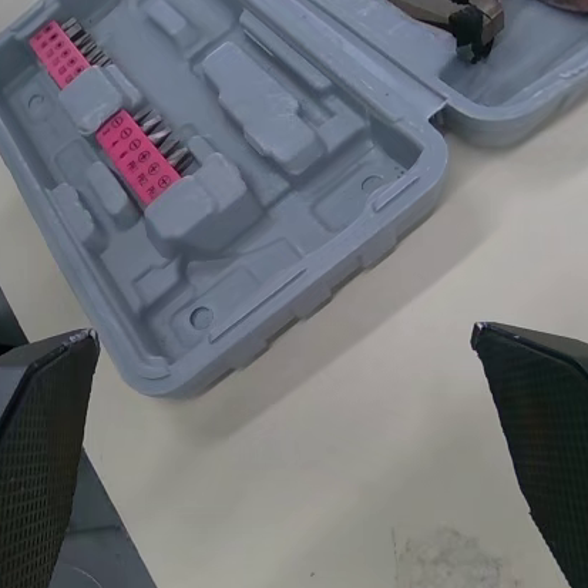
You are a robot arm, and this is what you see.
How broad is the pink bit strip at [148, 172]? about 0.6 in
